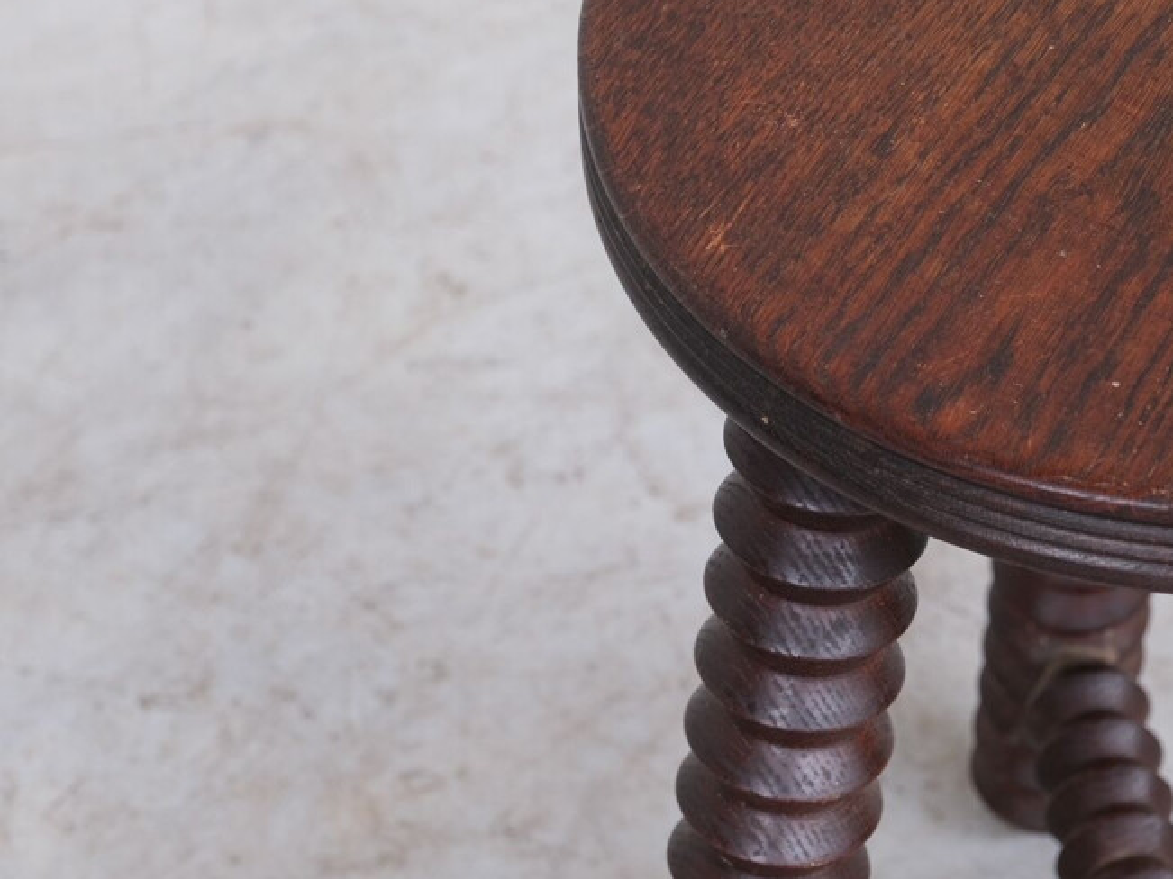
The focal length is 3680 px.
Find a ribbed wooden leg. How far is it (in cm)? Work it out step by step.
Pixel: (1029, 663)
Opposite edges: (986, 800), (1076, 584)
Size in pixels = sqrt((1076 - 986)**2 + (800 - 584)**2) = 234 px
Physical size ~ 8.3 cm
Distance from the camera = focal length * physical size / size in pixels = 3680 * 8.3 / 234 = 130.5 cm
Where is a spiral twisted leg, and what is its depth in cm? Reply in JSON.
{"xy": [1110, 809], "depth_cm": 125.9}
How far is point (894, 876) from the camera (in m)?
1.354
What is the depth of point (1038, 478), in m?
0.942
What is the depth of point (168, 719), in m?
1.403
